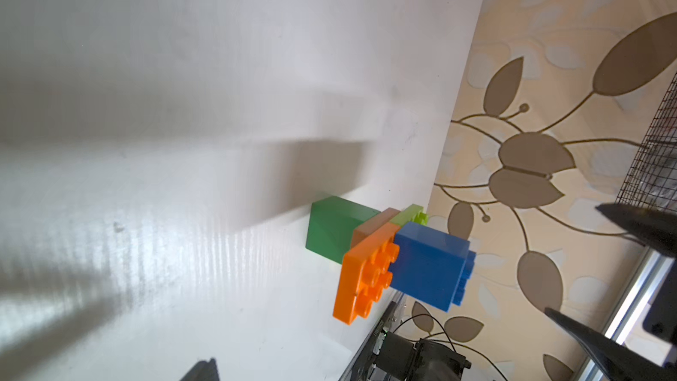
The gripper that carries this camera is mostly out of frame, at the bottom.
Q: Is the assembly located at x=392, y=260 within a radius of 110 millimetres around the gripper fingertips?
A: Yes.
